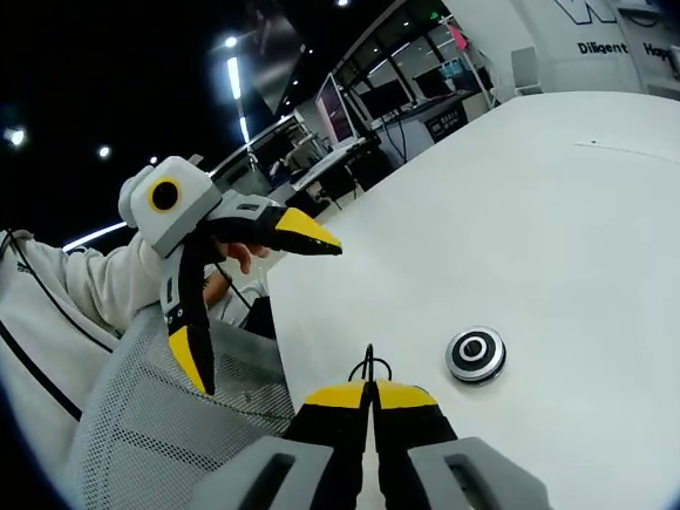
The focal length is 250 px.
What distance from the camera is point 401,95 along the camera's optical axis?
2.318 meters

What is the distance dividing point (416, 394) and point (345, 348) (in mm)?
166

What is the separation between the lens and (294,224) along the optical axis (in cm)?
16.0

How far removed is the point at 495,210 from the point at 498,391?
22.7 centimetres

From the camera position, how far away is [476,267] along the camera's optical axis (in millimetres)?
219

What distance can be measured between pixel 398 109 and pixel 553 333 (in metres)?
2.828

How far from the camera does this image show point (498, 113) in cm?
62.4

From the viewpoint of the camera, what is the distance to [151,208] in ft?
0.491

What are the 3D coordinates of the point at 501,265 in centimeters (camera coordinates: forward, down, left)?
(20.0, 0.9, -15.1)

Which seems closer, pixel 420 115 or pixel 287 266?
pixel 287 266

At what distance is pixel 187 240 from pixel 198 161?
557.3cm

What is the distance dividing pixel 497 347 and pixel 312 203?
385.6cm

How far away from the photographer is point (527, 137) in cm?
36.5

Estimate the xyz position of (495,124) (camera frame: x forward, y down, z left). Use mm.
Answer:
(535, -378, -429)

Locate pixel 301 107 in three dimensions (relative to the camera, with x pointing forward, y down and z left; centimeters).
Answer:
(476.1, -325.0, 89.8)

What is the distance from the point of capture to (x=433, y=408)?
0.070 metres

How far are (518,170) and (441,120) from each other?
1.921 meters

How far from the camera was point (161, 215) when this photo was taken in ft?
0.517

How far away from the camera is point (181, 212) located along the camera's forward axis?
171 mm

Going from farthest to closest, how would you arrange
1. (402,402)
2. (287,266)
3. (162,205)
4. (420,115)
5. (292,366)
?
(420,115), (287,266), (292,366), (162,205), (402,402)

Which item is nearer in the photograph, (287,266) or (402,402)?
(402,402)

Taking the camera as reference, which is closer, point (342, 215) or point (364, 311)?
point (364, 311)

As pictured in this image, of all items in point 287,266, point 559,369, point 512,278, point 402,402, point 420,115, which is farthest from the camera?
point 420,115
